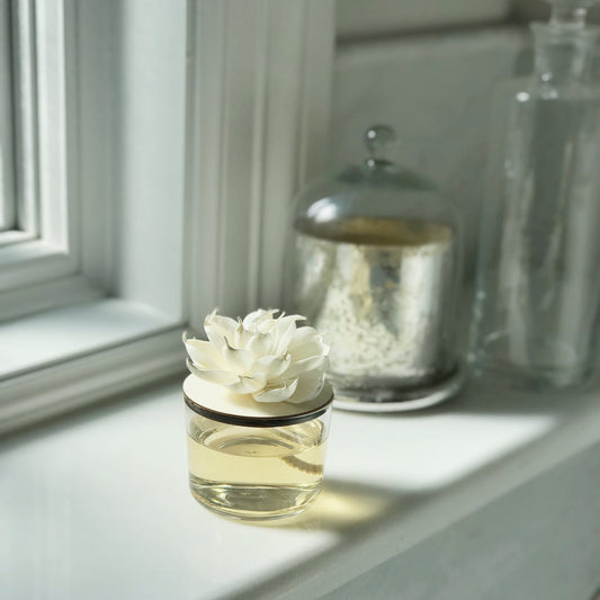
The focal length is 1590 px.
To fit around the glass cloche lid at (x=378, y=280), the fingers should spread 113 mm.
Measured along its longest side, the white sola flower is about 77 mm.
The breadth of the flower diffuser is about 75 mm.
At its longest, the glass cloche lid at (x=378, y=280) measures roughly 181 mm.
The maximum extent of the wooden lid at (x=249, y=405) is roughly 74 mm.
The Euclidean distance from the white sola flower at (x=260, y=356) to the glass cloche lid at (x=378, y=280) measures 179 mm.
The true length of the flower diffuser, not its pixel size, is 113 mm.
